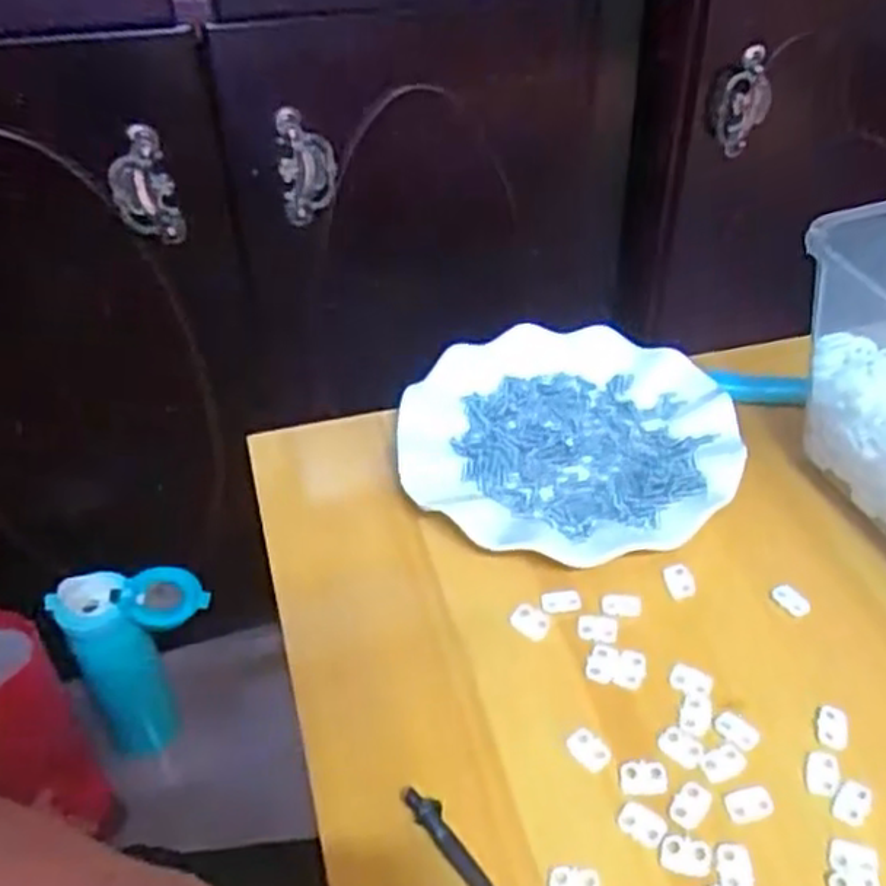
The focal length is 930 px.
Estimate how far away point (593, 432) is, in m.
0.504
